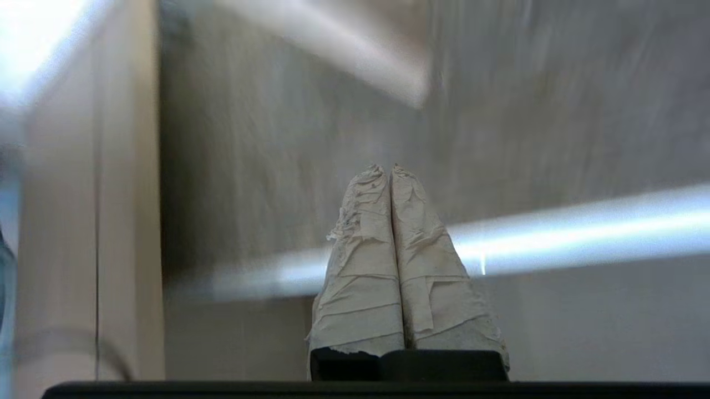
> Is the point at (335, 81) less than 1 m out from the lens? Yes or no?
Yes.
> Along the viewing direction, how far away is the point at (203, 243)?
Depth: 0.694 m.
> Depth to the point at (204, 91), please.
Depth: 0.717 m.
